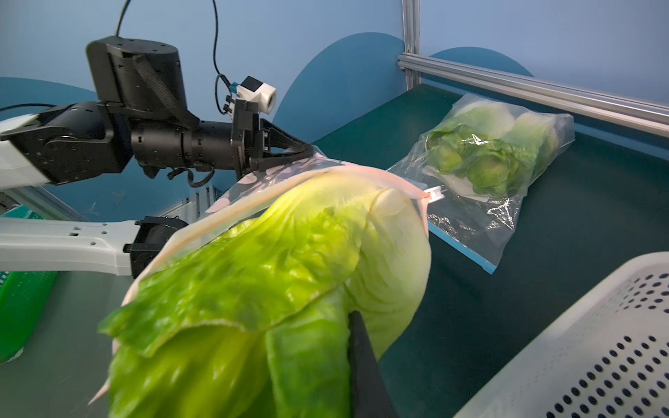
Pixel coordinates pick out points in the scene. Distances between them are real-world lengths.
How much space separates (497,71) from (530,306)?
488 mm

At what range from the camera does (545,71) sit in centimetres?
47.2

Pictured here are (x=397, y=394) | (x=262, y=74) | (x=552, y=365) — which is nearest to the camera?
(x=552, y=365)

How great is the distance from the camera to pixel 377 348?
0.10 m

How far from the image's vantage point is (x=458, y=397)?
25.6cm

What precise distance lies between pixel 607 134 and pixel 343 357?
24.65 inches

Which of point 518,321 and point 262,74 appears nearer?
point 518,321

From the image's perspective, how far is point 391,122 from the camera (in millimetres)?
672

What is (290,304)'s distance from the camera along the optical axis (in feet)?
0.24

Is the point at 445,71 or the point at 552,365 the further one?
the point at 445,71

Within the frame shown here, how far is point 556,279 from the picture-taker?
1.009 feet

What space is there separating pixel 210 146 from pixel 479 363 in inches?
15.27

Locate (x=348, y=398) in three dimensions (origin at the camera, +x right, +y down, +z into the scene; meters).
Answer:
(0.004, 0.051, 0.063)

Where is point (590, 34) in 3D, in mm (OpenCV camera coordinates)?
(435, -257, 396)

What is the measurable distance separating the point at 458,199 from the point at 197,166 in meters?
0.38

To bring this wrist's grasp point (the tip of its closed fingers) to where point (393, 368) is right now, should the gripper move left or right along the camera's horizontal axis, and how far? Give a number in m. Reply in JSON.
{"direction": "right", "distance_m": 0.068}

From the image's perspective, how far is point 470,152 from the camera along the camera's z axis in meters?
0.40

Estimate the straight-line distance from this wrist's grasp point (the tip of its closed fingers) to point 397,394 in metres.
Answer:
0.25

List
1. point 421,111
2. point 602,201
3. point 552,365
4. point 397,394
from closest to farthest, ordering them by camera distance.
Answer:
point 552,365 → point 397,394 → point 602,201 → point 421,111

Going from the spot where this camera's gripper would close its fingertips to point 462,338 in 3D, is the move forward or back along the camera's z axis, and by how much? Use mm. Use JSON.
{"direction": "forward", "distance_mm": 196}

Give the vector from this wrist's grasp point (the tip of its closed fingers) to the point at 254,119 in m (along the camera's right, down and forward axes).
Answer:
(-0.099, -0.136, 0.182)

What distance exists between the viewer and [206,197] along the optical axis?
0.66 m

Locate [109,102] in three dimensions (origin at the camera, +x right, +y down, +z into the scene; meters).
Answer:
(-0.222, -0.086, 0.230)

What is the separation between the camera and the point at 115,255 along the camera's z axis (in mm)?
298

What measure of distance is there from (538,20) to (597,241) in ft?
1.30

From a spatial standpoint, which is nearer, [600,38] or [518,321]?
[518,321]

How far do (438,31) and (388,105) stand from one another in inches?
8.47
